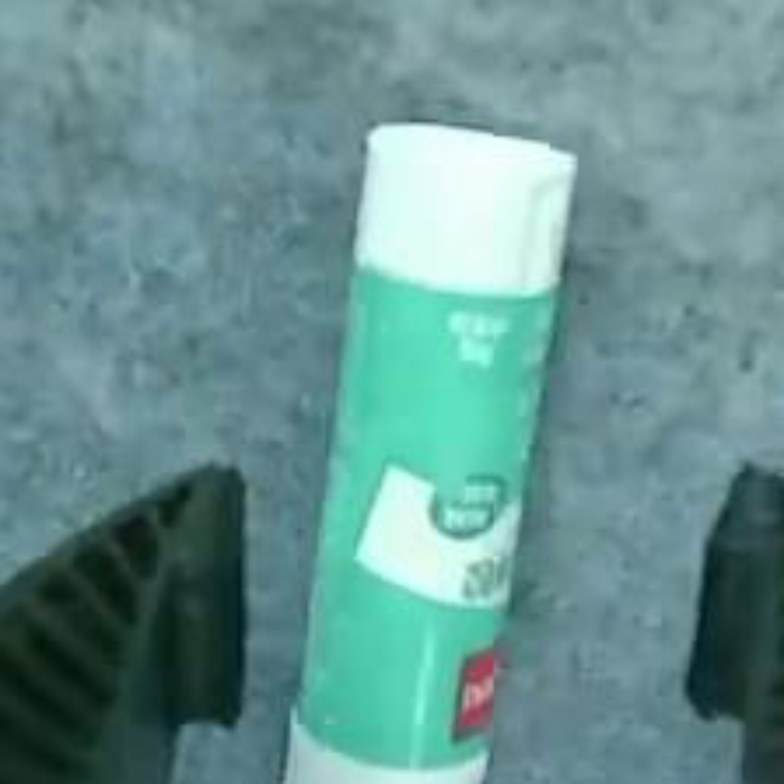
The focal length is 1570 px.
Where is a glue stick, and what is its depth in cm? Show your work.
Location: (460, 218)
Edge pixels: (321, 536), (512, 564)
Size in pixels = sqrt((512 - 321)**2 + (564 - 536)**2) = 193 px
Actual size ~ 2.0 cm
Depth = focal length * actual size / size in pixels = 1570 * 2.0 / 193 = 16.3 cm
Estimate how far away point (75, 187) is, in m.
0.170
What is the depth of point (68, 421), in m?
0.174
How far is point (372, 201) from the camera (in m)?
0.155
